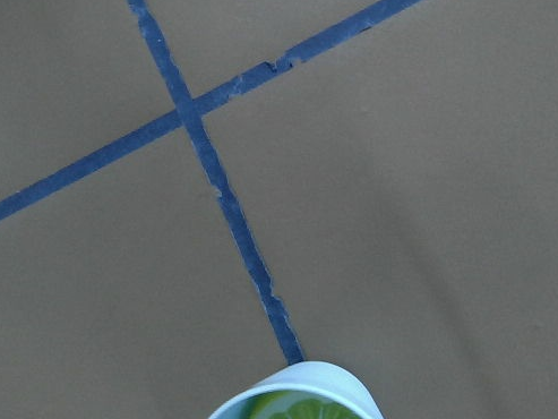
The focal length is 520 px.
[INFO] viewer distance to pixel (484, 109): 247 millimetres
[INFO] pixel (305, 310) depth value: 255 millimetres
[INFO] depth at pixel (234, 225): 264 millimetres
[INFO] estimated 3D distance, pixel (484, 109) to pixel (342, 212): 81 millimetres
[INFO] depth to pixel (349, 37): 260 millimetres
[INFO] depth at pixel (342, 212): 255 millimetres
